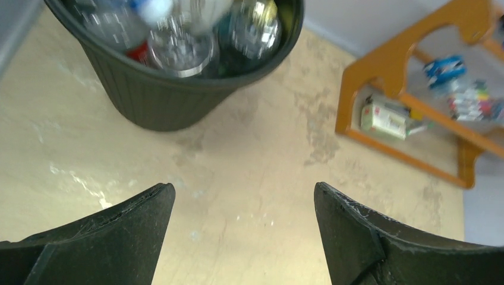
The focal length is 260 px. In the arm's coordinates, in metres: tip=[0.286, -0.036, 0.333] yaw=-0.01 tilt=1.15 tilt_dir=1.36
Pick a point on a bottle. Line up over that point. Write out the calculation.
Bottle: at (182, 53)
Going straight down, the gripper lands at: (170, 203)
Error right in the picture ≈ -0.034 m, after correcting for the viewing angle (in raw pixels, the point is right of the landing spot)
Error up in the picture ≈ 0.115 m
Picture right, in the arm's axes = (cos(yaw), sin(yaw)) = (cos(-0.01), sin(-0.01)) = (1.000, -0.010)
Picture up, in the arm's axes = (-sin(yaw), cos(yaw)) = (0.010, 1.000)
Move = error right × picture right + error up × picture up = -0.034 × (1.000, -0.010) + 0.115 × (0.010, 1.000) = (-0.033, 0.115) m
Goal = tip + move = (0.286, -0.036) + (-0.033, 0.115) = (0.253, 0.079) m
Distance to move = √((-0.033)² + 0.115²) = 0.120 m
Lined up before moving (within 0.02 m)? 0.120 ≥ 0.02, so no
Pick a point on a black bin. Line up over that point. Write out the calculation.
Black bin: at (163, 102)
Going straight down, the gripper lands at: (170, 203)
Error right in the picture ≈ -0.040 m
Error up in the picture ≈ 0.099 m
Picture right, in the arm's axes = (cos(yaw), sin(yaw)) = (cos(-0.01), sin(-0.01)) = (1.000, -0.010)
Picture up, in the arm's axes = (-sin(yaw), cos(yaw)) = (0.010, 1.000)
Move = error right × picture right + error up × picture up = -0.040 × (1.000, -0.010) + 0.099 × (0.010, 1.000) = (-0.039, 0.099) m
Goal = tip + move = (0.286, -0.036) + (-0.039, 0.099) = (0.247, 0.063) m
Distance to move = √((-0.039)² + 0.099²) = 0.106 m
Lined up before moving (within 0.02 m)? 0.106 ≥ 0.02, so no
